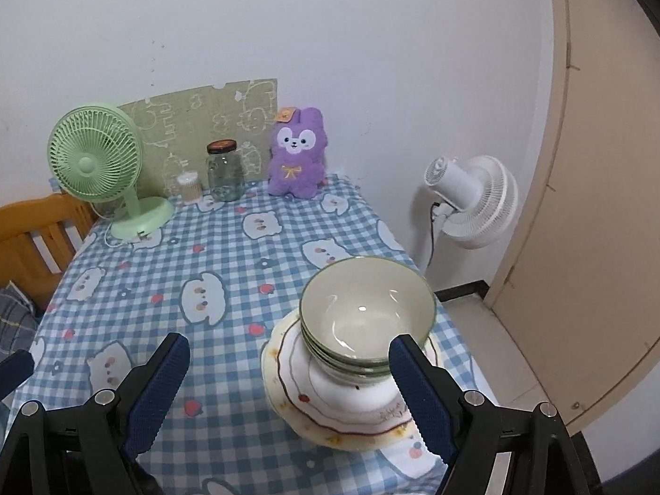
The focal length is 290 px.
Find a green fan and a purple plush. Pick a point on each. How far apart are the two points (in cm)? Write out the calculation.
Green fan: pixel (96, 141), depth ≈ 40.5 cm
Purple plush: pixel (297, 141), depth ≈ 62.4 cm
Gap in the image plane ≈ 36.9 cm
Depth gap = 62.4 - 40.5 = 21.9 cm
Straight-line distance = sqrt(gap in the image plane^2 + depth gap^2) = sqrt(36.9^2 + 21.9^2) = 42.9 cm
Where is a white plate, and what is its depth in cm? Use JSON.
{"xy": [328, 413], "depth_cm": 25.3}
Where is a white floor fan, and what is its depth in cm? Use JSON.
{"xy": [477, 190], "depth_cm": 65.7}
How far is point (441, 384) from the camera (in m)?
0.077
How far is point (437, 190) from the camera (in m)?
0.688
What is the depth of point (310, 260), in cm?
50.1
